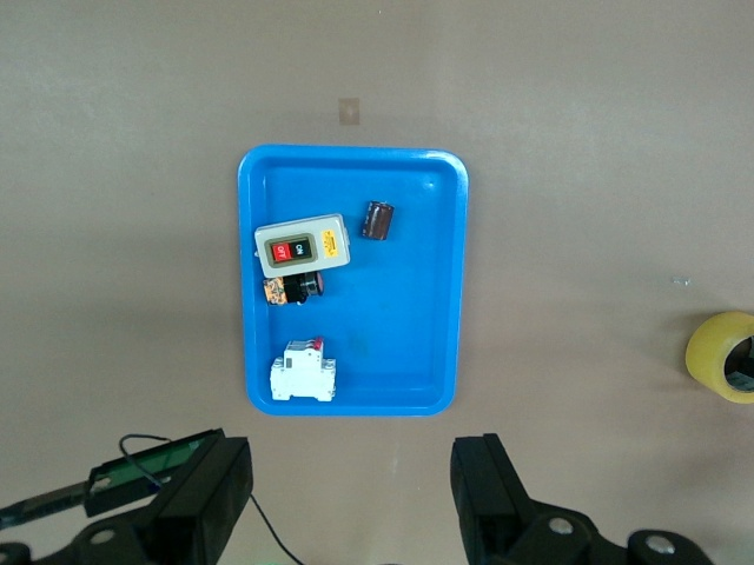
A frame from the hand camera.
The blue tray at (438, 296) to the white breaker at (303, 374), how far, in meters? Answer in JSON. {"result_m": 0.195}
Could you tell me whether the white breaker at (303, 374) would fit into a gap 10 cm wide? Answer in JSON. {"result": true}
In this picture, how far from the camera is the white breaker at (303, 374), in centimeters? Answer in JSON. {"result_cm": 56.1}
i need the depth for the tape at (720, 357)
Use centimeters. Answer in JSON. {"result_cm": 57.1}
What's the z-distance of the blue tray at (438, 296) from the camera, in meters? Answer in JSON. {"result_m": 0.581}
